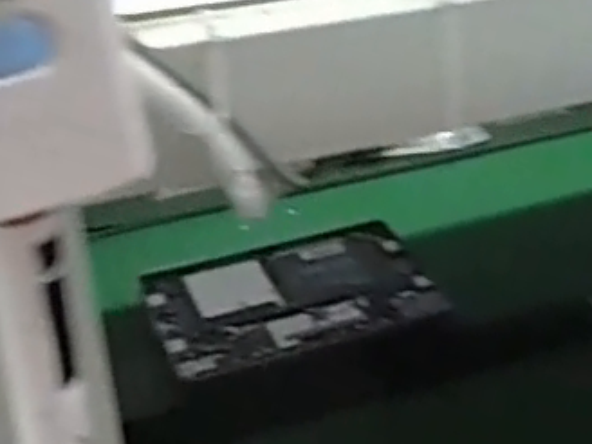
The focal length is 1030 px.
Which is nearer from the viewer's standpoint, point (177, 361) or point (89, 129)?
point (89, 129)

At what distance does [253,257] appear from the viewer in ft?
3.33

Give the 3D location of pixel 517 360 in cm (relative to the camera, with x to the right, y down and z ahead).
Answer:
(19.1, 11.9, 87.7)

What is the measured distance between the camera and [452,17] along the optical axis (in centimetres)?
35.8

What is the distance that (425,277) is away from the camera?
972 millimetres

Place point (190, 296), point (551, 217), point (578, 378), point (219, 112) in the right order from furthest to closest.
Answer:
point (551, 217), point (190, 296), point (578, 378), point (219, 112)

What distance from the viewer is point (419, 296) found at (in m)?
0.95

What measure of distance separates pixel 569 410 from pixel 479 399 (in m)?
0.07

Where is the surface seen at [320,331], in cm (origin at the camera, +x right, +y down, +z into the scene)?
(2.2, 9.6, 90.6)

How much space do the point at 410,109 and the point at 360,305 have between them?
58.2cm

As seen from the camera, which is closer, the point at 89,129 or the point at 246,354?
the point at 89,129

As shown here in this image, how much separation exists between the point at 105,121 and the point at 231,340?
2.187ft

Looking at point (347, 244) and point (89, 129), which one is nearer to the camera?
point (89, 129)

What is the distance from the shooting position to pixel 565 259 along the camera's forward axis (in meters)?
0.99

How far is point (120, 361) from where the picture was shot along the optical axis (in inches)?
34.24

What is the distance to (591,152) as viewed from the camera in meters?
1.25

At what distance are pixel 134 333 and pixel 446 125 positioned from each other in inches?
22.90

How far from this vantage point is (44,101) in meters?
0.24

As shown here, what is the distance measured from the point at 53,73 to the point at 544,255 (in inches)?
32.09

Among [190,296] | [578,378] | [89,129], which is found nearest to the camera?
[89,129]

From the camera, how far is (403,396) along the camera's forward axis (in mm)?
843

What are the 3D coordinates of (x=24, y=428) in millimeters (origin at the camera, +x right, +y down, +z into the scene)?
(-78, 60, 302)

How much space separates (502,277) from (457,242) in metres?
0.07
